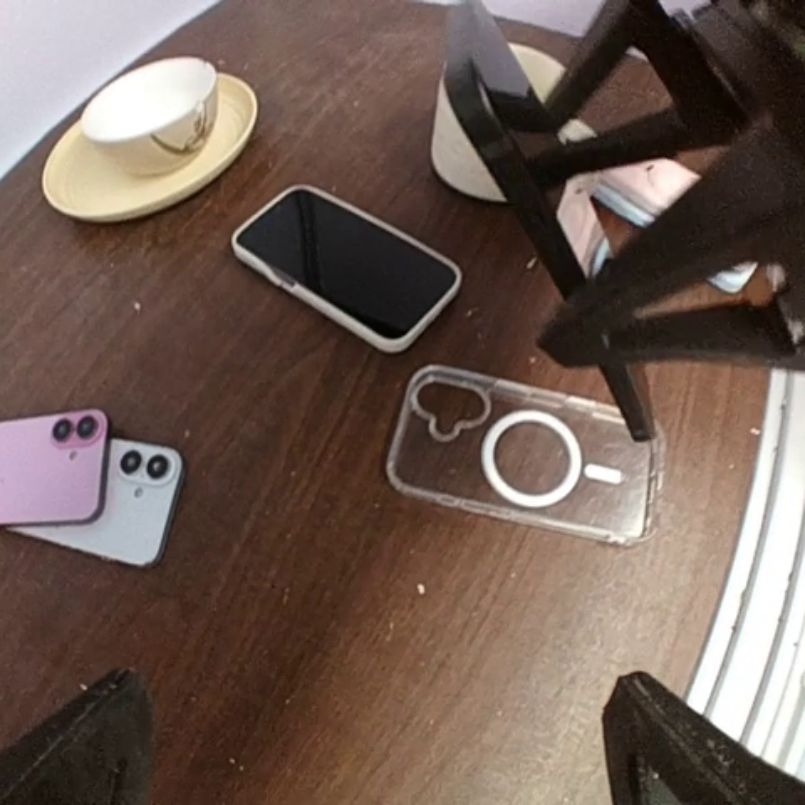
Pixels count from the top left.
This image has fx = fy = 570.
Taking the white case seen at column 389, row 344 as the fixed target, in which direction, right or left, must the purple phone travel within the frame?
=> right
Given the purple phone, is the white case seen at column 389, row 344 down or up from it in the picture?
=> up
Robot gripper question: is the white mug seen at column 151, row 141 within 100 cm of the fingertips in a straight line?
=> yep
